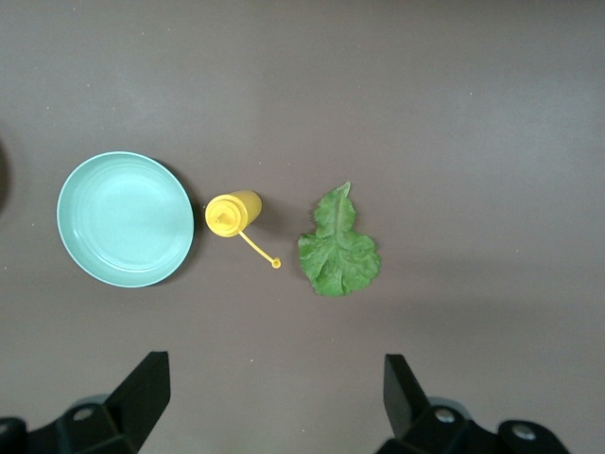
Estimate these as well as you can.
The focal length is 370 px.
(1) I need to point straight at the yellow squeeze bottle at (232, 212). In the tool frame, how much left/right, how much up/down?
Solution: Left: 2.6 inches; up: 2.0 inches.
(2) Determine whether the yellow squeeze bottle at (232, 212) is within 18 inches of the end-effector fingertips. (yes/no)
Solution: Yes.
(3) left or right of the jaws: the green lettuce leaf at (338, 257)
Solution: Right.
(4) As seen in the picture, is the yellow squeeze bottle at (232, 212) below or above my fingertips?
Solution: Above.
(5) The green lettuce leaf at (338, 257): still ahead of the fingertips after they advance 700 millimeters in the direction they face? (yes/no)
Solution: No.
